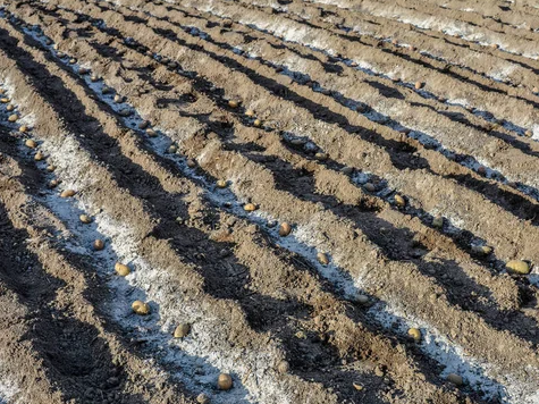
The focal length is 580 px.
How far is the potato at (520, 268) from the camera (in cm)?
407.0
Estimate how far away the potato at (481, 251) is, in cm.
425.4
